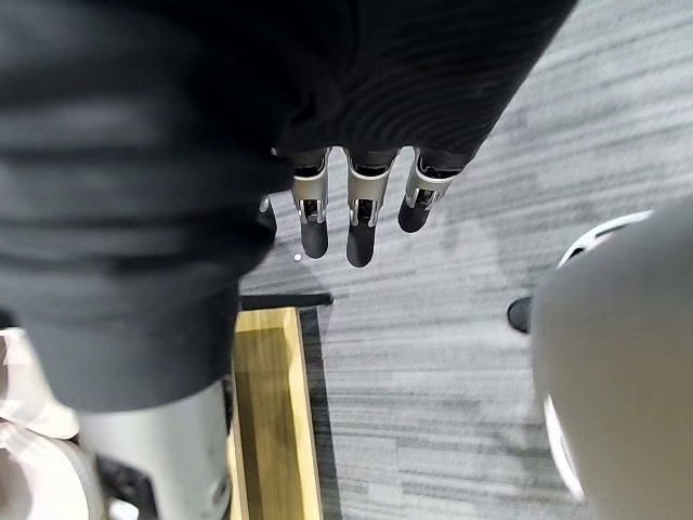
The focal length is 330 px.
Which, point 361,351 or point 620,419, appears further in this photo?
point 361,351

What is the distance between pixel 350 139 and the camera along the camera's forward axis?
0.069m

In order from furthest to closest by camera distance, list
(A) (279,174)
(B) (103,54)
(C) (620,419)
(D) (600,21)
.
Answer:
(D) (600,21) → (C) (620,419) → (A) (279,174) → (B) (103,54)

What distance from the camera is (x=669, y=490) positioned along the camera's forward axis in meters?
0.118

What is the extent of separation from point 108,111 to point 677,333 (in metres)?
0.190

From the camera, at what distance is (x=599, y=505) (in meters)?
0.151

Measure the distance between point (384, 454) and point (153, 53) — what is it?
65.0 centimetres

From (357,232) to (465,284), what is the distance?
39.9cm

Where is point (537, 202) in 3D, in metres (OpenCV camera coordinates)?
(0.289, -0.105, 0.467)

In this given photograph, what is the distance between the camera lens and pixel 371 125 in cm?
6.1

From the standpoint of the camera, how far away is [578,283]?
0.177 m

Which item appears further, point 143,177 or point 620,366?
point 620,366

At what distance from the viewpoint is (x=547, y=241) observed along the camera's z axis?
462 millimetres

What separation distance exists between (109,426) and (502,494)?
599 millimetres

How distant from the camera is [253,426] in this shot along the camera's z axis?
577 mm

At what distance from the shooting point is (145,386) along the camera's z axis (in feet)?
0.183

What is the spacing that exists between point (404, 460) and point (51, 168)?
637 millimetres

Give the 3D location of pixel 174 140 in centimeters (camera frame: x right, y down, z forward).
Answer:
(-2.0, -1.6, 3.9)

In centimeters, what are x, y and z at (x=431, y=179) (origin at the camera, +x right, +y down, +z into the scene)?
(3.7, -3.7, 12.5)

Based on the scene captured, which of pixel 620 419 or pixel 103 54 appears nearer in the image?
pixel 103 54

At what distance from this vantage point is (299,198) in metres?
0.134

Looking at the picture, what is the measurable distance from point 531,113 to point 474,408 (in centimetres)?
45.1

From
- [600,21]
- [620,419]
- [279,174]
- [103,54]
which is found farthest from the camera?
[600,21]
